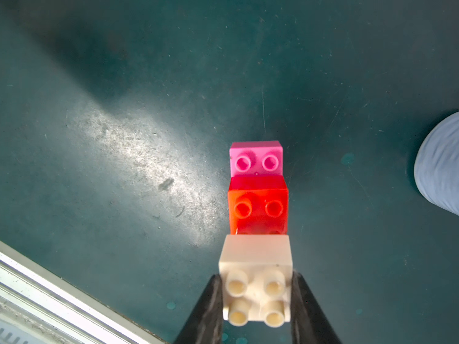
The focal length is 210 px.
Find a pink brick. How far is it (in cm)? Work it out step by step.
Location: (255, 157)
Endpoints: (230, 159), (282, 157)
Apparent span = sqrt((282 - 230)^2 + (159 - 157)^2) = 52 px
Actual span: about 3.2 cm
Depth = focal length * actual span / apparent span = 210 * 3.2 / 52 = 12.9 cm
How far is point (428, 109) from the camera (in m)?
0.218
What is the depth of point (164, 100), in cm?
21.0
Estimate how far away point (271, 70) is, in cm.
20.5
